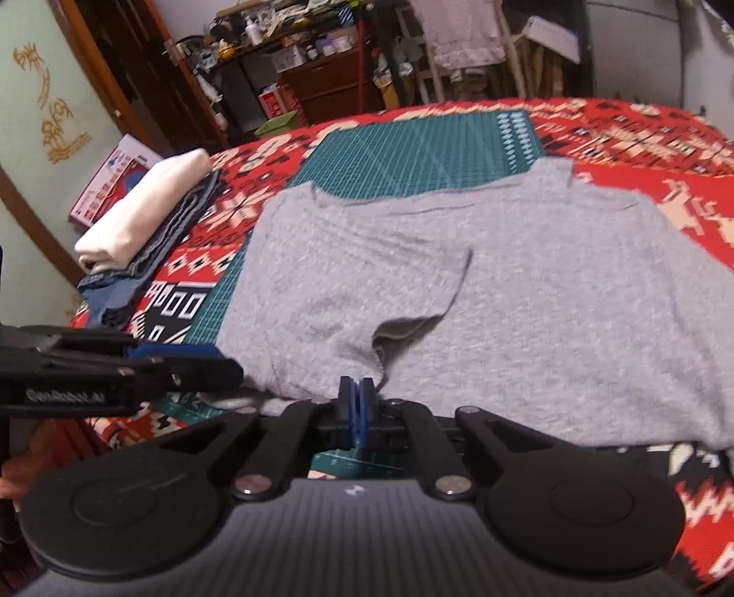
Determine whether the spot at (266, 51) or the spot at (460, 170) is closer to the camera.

spot at (460, 170)

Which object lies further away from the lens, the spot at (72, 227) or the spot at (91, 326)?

spot at (72, 227)

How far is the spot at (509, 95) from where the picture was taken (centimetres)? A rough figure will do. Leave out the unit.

121

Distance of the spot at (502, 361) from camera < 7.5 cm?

No

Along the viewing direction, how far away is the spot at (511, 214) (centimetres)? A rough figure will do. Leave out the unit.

21

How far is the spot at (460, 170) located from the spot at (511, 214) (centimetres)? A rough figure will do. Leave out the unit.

10

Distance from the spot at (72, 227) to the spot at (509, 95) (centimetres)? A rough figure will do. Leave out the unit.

205

